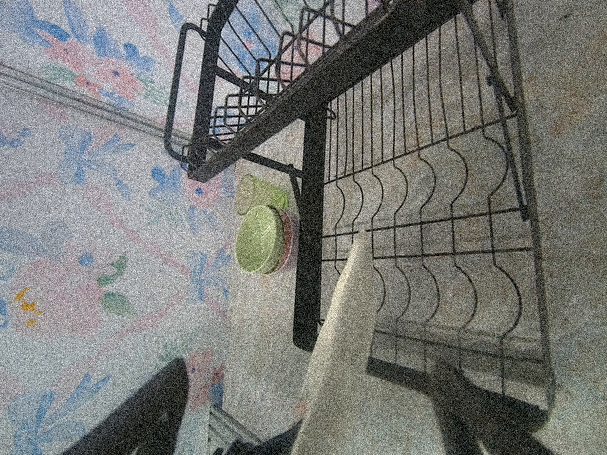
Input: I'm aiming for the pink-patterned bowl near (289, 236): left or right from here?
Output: left
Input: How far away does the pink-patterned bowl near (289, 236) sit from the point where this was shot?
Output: 42.4 centimetres
